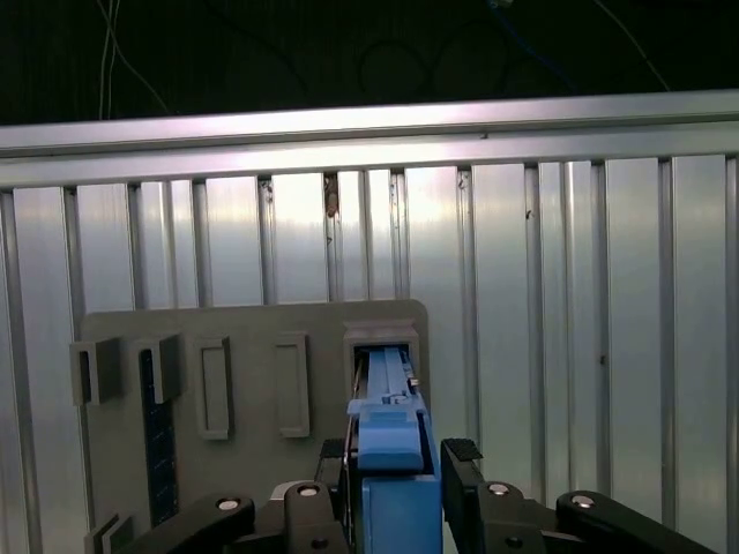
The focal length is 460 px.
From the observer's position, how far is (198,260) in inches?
11.06

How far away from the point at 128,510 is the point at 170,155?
220 millimetres

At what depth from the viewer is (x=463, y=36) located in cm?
94.5

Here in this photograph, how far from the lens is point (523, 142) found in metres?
0.27

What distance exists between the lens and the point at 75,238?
11.11 inches

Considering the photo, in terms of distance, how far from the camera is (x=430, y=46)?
94.4cm

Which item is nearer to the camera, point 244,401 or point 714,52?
point 244,401

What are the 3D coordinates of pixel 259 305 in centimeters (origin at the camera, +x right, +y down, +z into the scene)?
(-6.3, 1.4, 27.1)

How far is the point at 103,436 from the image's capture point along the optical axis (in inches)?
10.96

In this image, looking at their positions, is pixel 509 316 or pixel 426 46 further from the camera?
pixel 426 46

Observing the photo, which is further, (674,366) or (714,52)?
(714,52)

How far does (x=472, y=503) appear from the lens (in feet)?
0.37

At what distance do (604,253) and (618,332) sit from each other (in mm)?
49

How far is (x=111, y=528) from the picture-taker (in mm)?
265

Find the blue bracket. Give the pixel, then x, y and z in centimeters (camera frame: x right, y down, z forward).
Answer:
(393, 451), at (0.7, 4.5, 12.2)

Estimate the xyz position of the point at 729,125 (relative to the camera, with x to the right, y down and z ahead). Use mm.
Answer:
(215, -93, 269)

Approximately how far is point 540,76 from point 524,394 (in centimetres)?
87.5

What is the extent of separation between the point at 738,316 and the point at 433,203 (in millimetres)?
200
